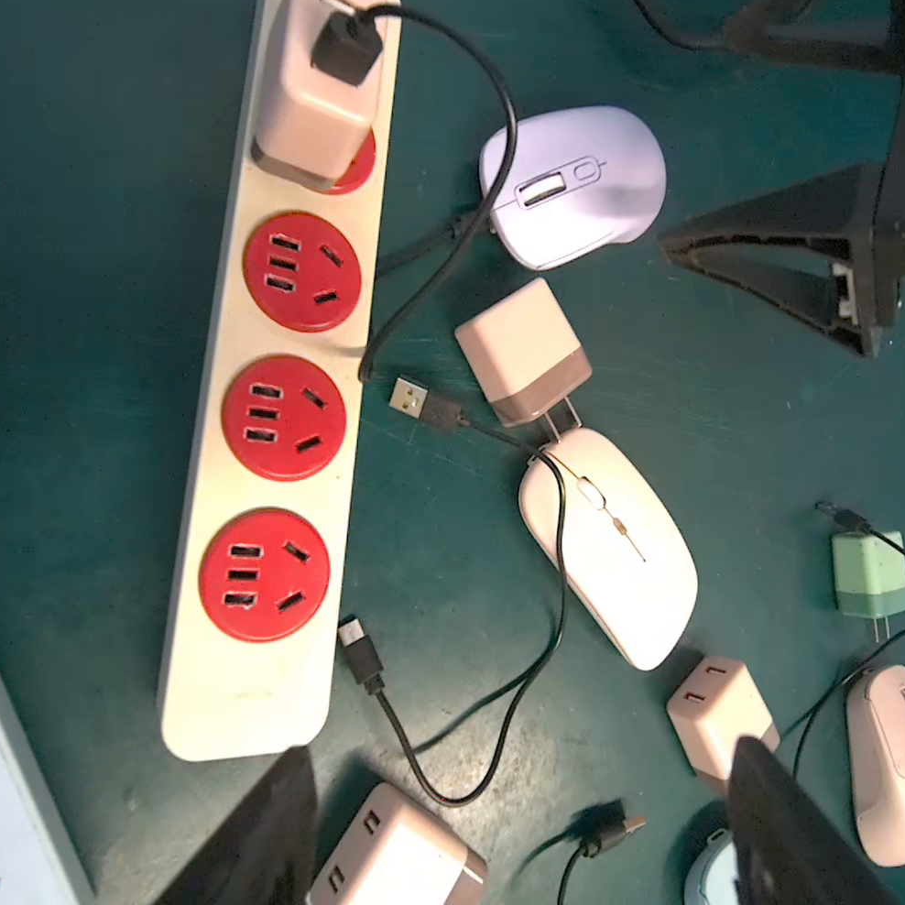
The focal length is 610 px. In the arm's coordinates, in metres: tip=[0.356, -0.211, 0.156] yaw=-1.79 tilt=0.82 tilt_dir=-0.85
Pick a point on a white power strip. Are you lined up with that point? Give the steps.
White power strip: at (244, 678)
Spot straight below the gripper: (324, 629)
Error right in the picture ≈ -0.022 m
Error up in the picture ≈ -0.010 m
Picture right, in the arm's axes = (cos(yaw), sin(yaw)) = (cos(-1.79), sin(-1.79)) = (-0.217, -0.976)
Picture up, in the arm's axes = (-sin(yaw), cos(yaw)) = (0.976, -0.217)
Move = error right × picture right + error up × picture up = -0.022 × (-0.217, -0.976) + (-0.010) × (0.976, -0.217) = (-0.005, 0.024) m
Goal = tip + move = (0.356, -0.211) + (-0.005, 0.024) = (0.351, -0.187) m
Length of the move = √((-0.005)² + 0.024²) = 0.025 m
Lined up (within 0.02 m)? 0.025 ≥ 0.02, so no
